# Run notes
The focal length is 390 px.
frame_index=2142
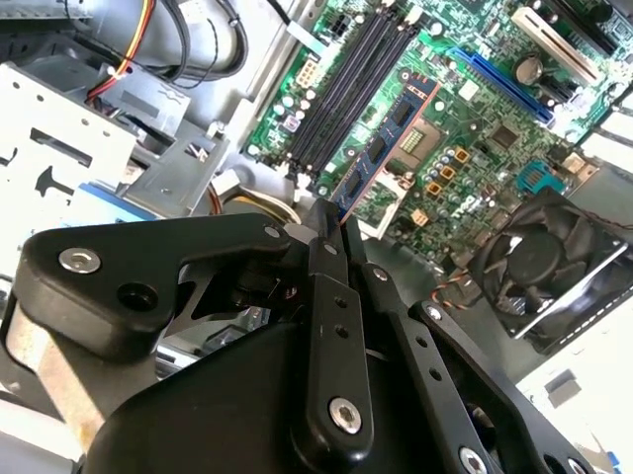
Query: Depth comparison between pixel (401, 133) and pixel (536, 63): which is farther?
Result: Pixel (536, 63).
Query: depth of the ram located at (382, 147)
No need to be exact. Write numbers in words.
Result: Fifteen centimetres.
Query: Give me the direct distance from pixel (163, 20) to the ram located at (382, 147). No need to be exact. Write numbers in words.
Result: Twenty-four centimetres.
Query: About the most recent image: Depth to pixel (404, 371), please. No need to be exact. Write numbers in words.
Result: Eight centimetres.
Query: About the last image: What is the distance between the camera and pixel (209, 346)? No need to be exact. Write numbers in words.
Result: Twenty-six centimetres.
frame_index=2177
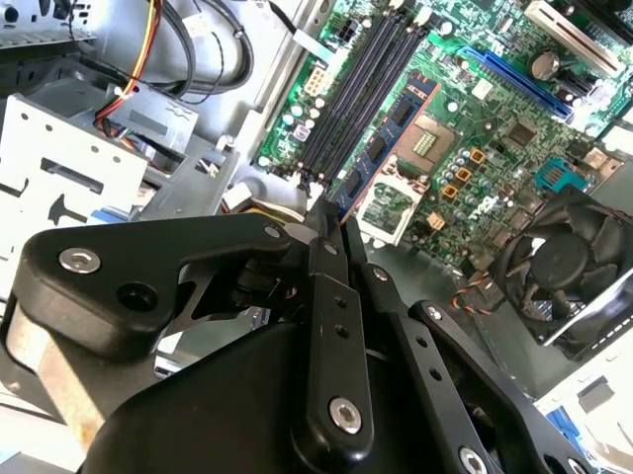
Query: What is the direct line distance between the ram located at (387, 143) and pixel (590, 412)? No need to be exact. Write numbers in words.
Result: Thirty-two centimetres.
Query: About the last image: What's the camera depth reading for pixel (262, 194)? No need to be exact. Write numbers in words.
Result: Thirty-six centimetres.
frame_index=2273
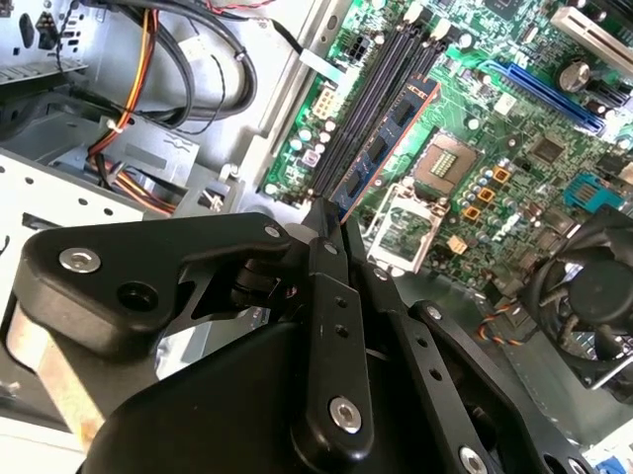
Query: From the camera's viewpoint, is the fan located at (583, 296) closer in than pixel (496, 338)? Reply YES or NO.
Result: YES.
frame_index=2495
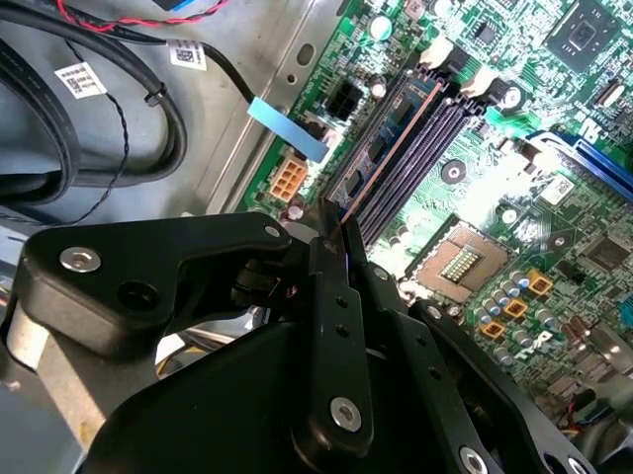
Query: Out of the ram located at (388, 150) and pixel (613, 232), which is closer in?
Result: The ram located at (388, 150).
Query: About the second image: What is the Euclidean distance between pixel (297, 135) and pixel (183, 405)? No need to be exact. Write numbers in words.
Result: Twenty-eight centimetres.
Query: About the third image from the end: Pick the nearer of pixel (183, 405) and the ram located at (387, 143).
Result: Pixel (183, 405).
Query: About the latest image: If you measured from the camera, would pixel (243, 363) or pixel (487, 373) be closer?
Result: Pixel (243, 363).
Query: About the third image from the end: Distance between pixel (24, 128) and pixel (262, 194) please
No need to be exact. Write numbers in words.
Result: Twenty centimetres.
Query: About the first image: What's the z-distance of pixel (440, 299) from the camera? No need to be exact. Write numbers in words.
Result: Thirty-five centimetres.
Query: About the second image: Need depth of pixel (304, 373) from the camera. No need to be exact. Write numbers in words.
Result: Seven centimetres.
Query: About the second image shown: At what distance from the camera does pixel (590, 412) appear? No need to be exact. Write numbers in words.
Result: Thirty-two centimetres.
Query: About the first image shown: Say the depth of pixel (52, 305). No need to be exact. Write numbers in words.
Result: Six centimetres.
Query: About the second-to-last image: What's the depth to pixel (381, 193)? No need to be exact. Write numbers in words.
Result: Thirty-one centimetres.
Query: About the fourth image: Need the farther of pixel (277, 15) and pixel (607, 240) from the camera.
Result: Pixel (607, 240).
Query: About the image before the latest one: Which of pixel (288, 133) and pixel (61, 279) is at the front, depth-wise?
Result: Pixel (61, 279).
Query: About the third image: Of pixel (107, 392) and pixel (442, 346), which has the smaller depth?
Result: Pixel (107, 392).
